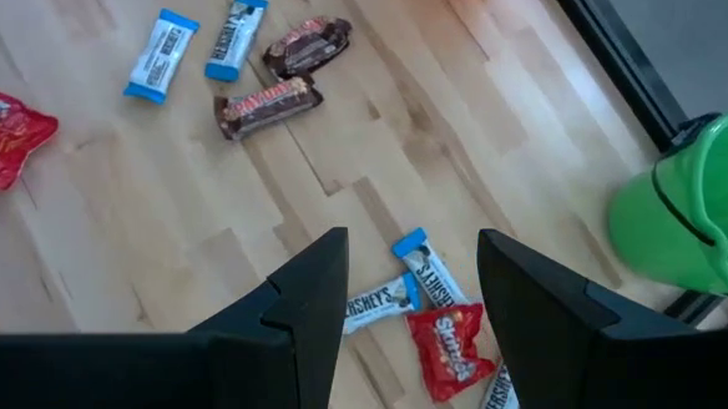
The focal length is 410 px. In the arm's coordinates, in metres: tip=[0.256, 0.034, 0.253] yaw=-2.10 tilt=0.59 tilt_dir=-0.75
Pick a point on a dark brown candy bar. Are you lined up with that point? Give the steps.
Dark brown candy bar: at (314, 43)
Where the gripper would land: (355, 265)
Gap right in the image ≈ -0.044 m
Gap up in the image ≈ 0.210 m
Image right, in the arm's axes = (cos(yaw), sin(yaw)) = (cos(-2.10), sin(-2.10)) = (-0.505, -0.863)
Image up, in the arm's axes = (-sin(yaw), cos(yaw)) = (0.863, -0.505)
Move = gap right × image right + gap up × image up = -0.044 × (-0.505, -0.863) + 0.210 × (0.863, -0.505) = (0.203, -0.068) m
Target = tip + move = (0.256, 0.034) + (0.203, -0.068) = (0.459, -0.034) m
Distance to move = √(0.203² + (-0.068)²) = 0.214 m
Lined up (within 0.02 m)? 0.214 ≥ 0.02, so no
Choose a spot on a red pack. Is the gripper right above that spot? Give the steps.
Red pack: at (444, 328)
Where the gripper would land: (355, 265)
Gap right in the image ≈ 0.078 m
Gap up in the image ≈ -0.054 m
Image right, in the arm's axes = (cos(yaw), sin(yaw)) = (cos(-2.10), sin(-2.10)) = (-0.505, -0.863)
Image up, in the arm's axes = (-sin(yaw), cos(yaw)) = (0.863, -0.505)
Move = gap right × image right + gap up × image up = 0.078 × (-0.505, -0.863) + (-0.054) × (0.863, -0.505) = (-0.086, -0.040) m
Target = tip + move = (0.256, 0.034) + (-0.086, -0.040) = (0.170, -0.006) m
Distance to move = √((-0.086)² + (-0.040)²) = 0.095 m
Lined up (within 0.02 m)? 0.095 ≥ 0.02, so no
